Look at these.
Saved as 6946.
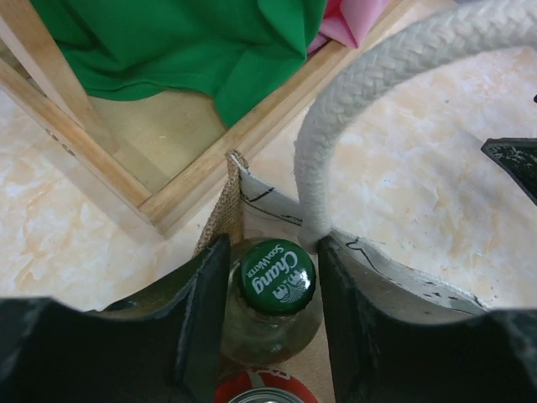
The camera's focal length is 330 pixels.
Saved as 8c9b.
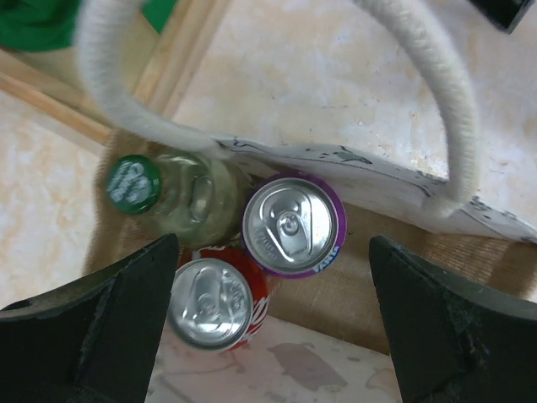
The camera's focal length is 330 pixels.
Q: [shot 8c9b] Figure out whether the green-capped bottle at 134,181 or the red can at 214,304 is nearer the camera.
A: green-capped bottle
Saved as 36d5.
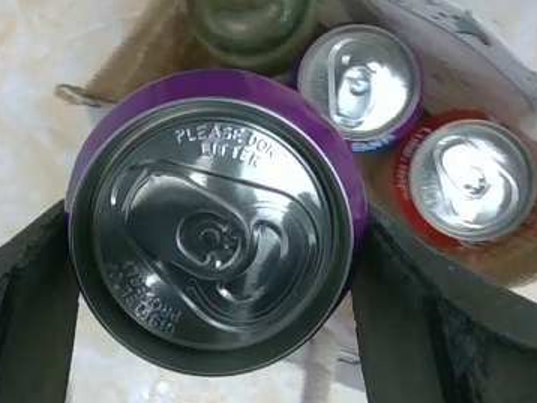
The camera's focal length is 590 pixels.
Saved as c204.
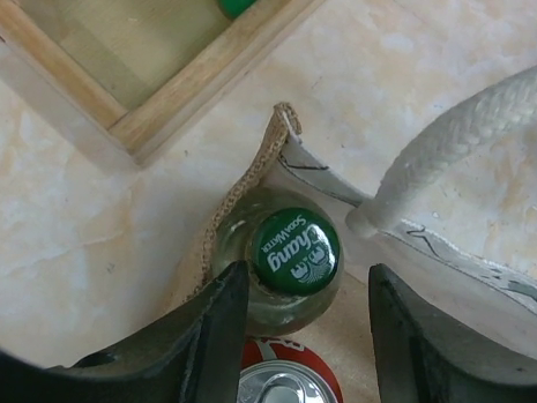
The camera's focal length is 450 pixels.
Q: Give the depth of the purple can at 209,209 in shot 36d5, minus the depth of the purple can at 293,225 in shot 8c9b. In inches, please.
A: -2.9
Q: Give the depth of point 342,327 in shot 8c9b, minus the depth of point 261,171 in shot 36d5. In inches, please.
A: 6.8
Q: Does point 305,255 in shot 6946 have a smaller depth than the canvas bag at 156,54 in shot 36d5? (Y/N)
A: Y
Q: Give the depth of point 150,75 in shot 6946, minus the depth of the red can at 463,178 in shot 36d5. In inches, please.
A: 2.0
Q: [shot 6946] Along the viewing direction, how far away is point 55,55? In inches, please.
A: 7.8
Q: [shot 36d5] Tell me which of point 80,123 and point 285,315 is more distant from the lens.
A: point 80,123
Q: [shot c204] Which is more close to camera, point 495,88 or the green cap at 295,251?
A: point 495,88
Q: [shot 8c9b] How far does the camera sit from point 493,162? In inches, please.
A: 10.9
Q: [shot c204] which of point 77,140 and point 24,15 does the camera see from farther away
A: point 77,140
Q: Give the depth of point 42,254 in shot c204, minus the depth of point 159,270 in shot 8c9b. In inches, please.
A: 6.1
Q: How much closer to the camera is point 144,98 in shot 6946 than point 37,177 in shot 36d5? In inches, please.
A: 3.0
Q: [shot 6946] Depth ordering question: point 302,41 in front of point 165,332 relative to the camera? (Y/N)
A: N
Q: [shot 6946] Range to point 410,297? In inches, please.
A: 3.2
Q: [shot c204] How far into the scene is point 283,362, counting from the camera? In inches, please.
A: 7.0
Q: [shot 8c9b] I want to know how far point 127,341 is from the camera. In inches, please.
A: 3.9
